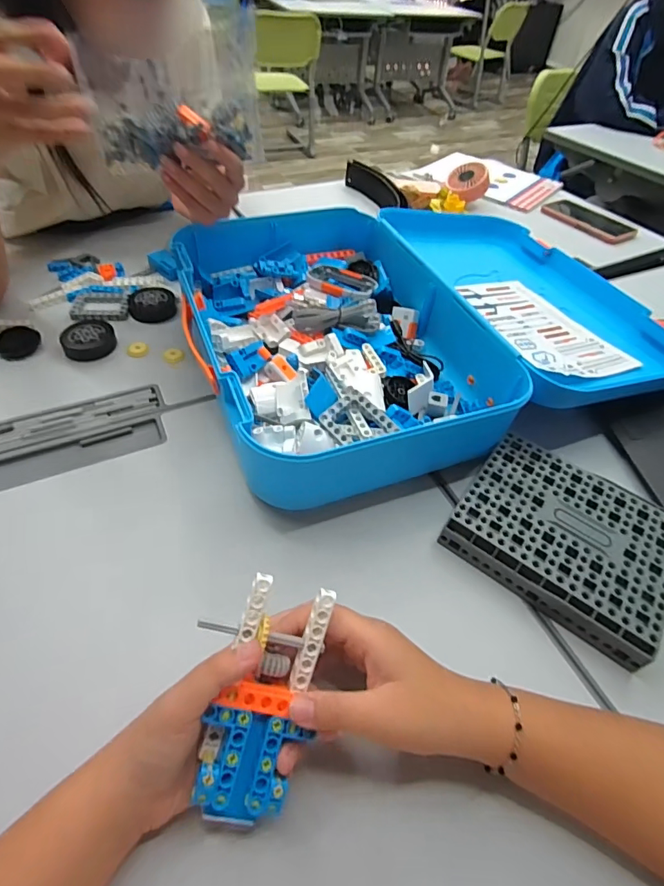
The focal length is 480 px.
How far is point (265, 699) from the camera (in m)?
0.267
